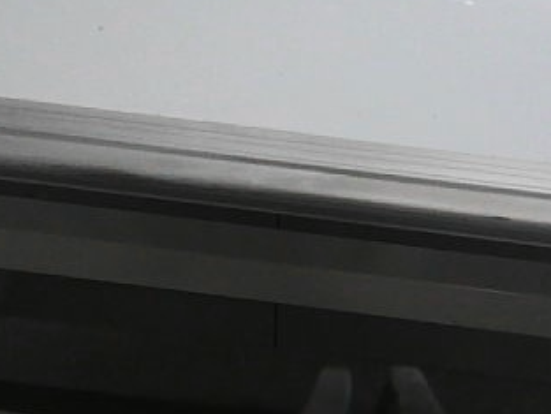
Question: Could you check if pixel <502, 212> is closer to the camera than 20 inches?
Answer: yes

Question: Tell me the distance from the camera to pixel <106, 50>. (Unit: inches)
Answer: ~10.2 inches

Question: Distance between pixel <271, 148> and pixel <502, 212> please
(Unit: inches)
Answer: ~2.6 inches

Question: Tell me if pixel <256, 87> is beyond 20 inches from the camera.
Answer: no

